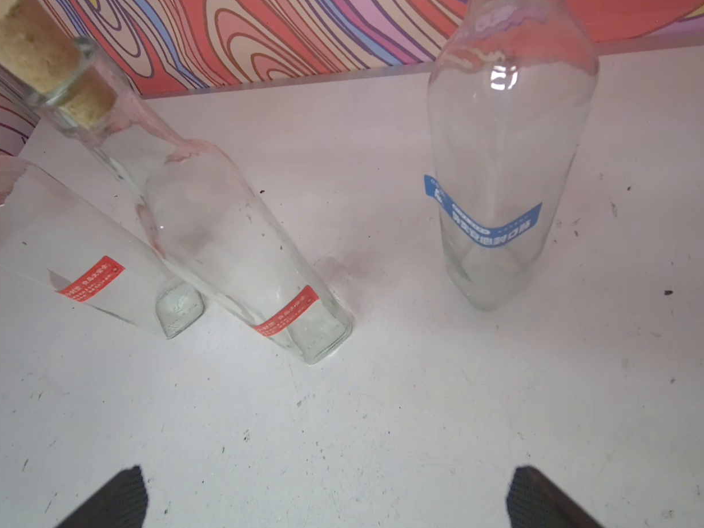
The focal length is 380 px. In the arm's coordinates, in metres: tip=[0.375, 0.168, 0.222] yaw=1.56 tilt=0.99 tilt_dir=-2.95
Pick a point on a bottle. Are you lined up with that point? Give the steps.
Bottle: at (517, 63)
Where the gripper would land if it went straight down: (416, 495)
Error right in the image: about 0.071 m
Error up in the image: about 0.133 m
Image right, in the arm's axes = (cos(yaw), sin(yaw)) = (cos(1.56), sin(1.56)) = (0.011, 1.000)
Image up, in the arm's axes = (-sin(yaw), cos(yaw)) = (-1.000, 0.011)
Move = error right * image right + error up * image up = 0.071 * (0.011, 1.000) + 0.133 * (-1.000, 0.011) = (-0.132, 0.072) m
Target = tip + move = (0.375, 0.168) + (-0.132, 0.072) = (0.243, 0.240) m
Length of the move = sqrt((-0.132)^2 + 0.072^2) = 0.150 m
Lined up (within 0.02 m)? 0.150 >= 0.02, so no
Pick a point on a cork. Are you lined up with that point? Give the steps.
Cork: at (11, 27)
Where the gripper would land if it went straight down: (416, 495)
Error right in the image: about -0.074 m
Error up in the image: about 0.105 m
Image right, in the arm's axes = (cos(yaw), sin(yaw)) = (cos(1.56), sin(1.56)) = (0.011, 1.000)
Image up, in the arm's axes = (-sin(yaw), cos(yaw)) = (-1.000, 0.011)
Move = error right * image right + error up * image up = -0.074 * (0.011, 1.000) + 0.105 * (-1.000, 0.011) = (-0.106, -0.073) m
Target = tip + move = (0.375, 0.168) + (-0.106, -0.073) = (0.269, 0.095) m
Length of the move = sqrt((-0.106)^2 + (-0.073)^2) = 0.129 m
Lined up (within 0.02 m)? 0.129 >= 0.02, so no
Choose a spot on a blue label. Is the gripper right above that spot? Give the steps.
Blue label: at (487, 237)
Where the gripper would land if it went straight down: (416, 495)
Error right in the image: about 0.061 m
Error up in the image: about 0.116 m
Image right, in the arm's axes = (cos(yaw), sin(yaw)) = (cos(1.56), sin(1.56)) = (0.011, 1.000)
Image up, in the arm's axes = (-sin(yaw), cos(yaw)) = (-1.000, 0.011)
Move = error right * image right + error up * image up = 0.061 * (0.011, 1.000) + 0.116 * (-1.000, 0.011) = (-0.115, 0.062) m
Target = tip + move = (0.375, 0.168) + (-0.115, 0.062) = (0.260, 0.230) m
Length of the move = sqrt((-0.115)^2 + 0.062^2) = 0.131 m
Lined up (within 0.02 m)? 0.131 >= 0.02, so no
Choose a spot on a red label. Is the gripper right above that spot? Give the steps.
Red label: at (281, 320)
Where the gripper would land if it went straight down: (416, 495)
Error right in the image: about -0.069 m
Error up in the image: about 0.093 m
Image right, in the arm's axes = (cos(yaw), sin(yaw)) = (cos(1.56), sin(1.56)) = (0.011, 1.000)
Image up, in the arm's axes = (-sin(yaw), cos(yaw)) = (-1.000, 0.011)
Move = error right * image right + error up * image up = -0.069 * (0.011, 1.000) + 0.093 * (-1.000, 0.011) = (-0.094, -0.068) m
Target = tip + move = (0.375, 0.168) + (-0.094, -0.068) = (0.281, 0.100) m
Length of the move = sqrt((-0.094)^2 + (-0.068)^2) = 0.116 m
Lined up (within 0.02 m)? 0.116 >= 0.02, so no
